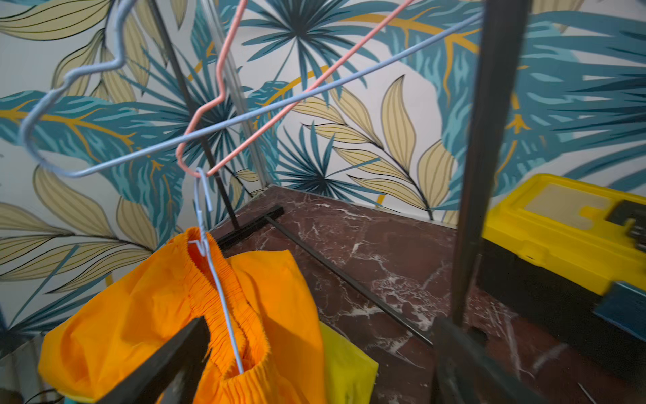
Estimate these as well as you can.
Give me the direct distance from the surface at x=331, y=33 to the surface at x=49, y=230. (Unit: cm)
79.0 cm
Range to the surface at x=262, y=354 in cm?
22.6 cm
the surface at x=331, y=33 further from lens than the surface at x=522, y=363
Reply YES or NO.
YES
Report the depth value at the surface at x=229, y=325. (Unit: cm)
24.2 cm
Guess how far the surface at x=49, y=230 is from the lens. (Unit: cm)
51.9 cm
